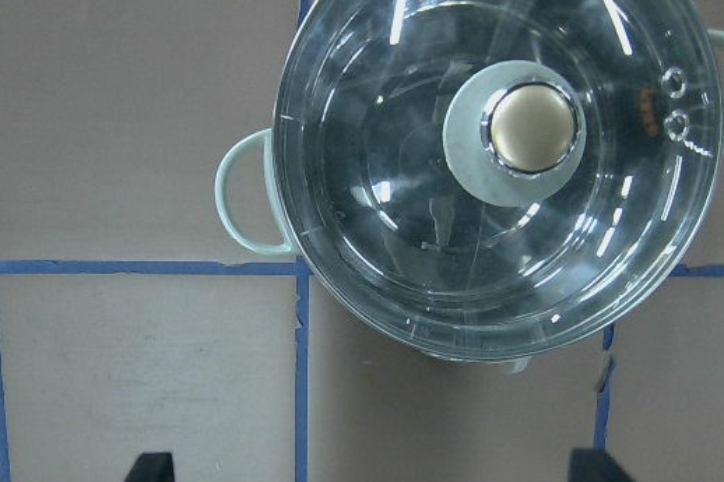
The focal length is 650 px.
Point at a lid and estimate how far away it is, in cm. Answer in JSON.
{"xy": [496, 150], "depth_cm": 29.6}
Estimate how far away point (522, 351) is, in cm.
36.6
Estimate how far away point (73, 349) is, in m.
0.506
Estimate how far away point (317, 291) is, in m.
0.499
